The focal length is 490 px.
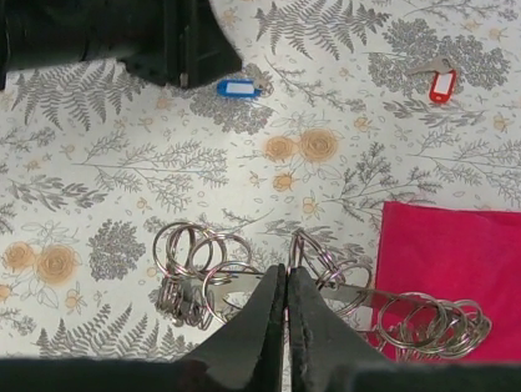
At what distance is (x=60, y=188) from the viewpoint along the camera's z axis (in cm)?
52.2

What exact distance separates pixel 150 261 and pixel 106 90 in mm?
211

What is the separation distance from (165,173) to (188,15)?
0.192 metres

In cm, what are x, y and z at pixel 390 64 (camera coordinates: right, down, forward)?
(14.6, -14.7, 54.1)

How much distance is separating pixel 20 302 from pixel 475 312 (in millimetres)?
424

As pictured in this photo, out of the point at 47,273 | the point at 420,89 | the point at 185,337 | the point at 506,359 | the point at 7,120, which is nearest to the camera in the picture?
the point at 506,359

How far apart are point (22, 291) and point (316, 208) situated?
11.74 inches

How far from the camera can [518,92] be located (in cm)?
51.3

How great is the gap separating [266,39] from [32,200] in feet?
1.016

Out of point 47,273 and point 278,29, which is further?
point 278,29

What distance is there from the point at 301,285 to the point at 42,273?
430 millimetres

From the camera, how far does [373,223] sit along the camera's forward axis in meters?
0.473

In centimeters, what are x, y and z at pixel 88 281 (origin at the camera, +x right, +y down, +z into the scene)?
(-16.5, 8.3, 48.0)

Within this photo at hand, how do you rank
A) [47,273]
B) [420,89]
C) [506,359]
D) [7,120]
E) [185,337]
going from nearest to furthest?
1. [506,359]
2. [185,337]
3. [47,273]
4. [420,89]
5. [7,120]

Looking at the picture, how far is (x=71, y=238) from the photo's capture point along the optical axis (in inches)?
19.63

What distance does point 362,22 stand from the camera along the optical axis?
22.31 inches

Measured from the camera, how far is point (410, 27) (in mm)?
558

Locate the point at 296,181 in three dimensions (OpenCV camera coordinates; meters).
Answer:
(0.037, -0.014, 0.498)

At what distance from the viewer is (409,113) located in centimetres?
51.5

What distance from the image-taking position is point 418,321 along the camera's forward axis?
1.353 ft

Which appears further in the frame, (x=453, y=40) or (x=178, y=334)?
(x=453, y=40)

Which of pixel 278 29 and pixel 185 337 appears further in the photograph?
pixel 278 29

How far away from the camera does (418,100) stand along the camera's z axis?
52.0cm
